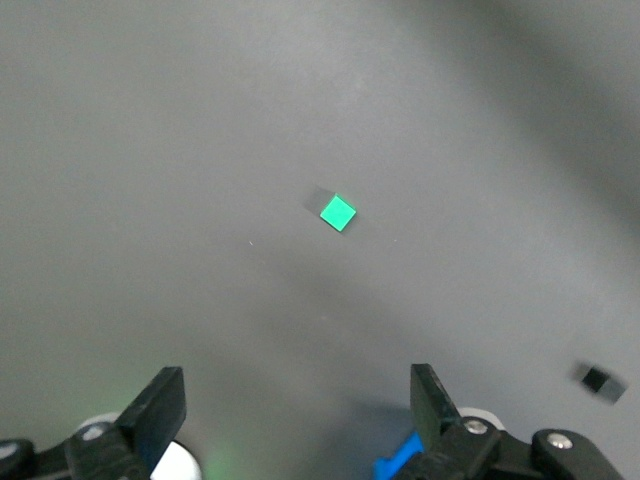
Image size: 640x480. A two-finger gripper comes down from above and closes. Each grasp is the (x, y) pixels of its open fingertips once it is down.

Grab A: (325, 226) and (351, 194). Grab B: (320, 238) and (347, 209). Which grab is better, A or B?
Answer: A

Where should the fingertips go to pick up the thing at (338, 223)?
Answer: [[322, 197], [353, 222]]

